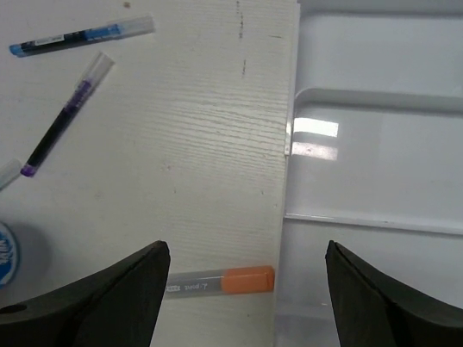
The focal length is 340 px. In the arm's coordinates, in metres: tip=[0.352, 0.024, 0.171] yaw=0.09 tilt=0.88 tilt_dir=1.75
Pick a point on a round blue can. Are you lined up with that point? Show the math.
Round blue can: pixel (1, 249)
Going straight down, the gripper lands at: (275, 228)
Error right in the picture: about -0.220 m
Error up in the picture: about -0.016 m
Picture right, in the arm's axes = (cos(yaw), sin(yaw)) = (cos(0.09), sin(0.09)) = (0.996, 0.090)
Picture up, in the arm's axes = (-sin(yaw), cos(yaw)) = (-0.090, 0.996)
Move = error right * picture right + error up * picture up = -0.220 * (0.996, 0.090) + (-0.016) * (-0.090, 0.996) = (-0.218, -0.036) m
New position = tip + move = (0.352, 0.024) + (-0.218, -0.036) = (0.134, -0.012) m
Length of the move = sqrt((-0.218)^2 + (-0.036)^2) = 0.221 m
Lined up (within 0.02 m)? 0.221 >= 0.02, so no
